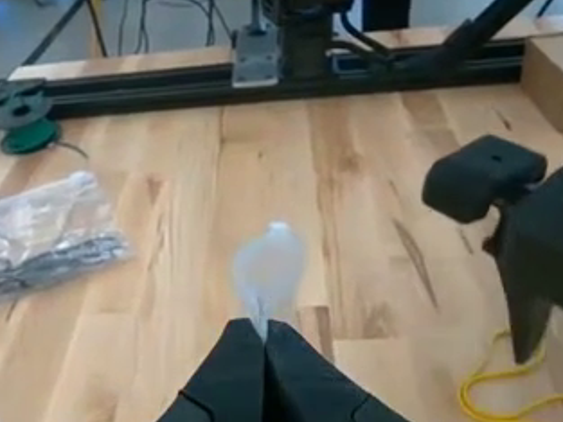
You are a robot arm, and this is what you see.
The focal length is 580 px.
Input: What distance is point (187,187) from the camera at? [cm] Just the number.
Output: 52.8
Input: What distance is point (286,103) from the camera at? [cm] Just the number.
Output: 65.4
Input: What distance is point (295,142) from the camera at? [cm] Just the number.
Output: 58.5
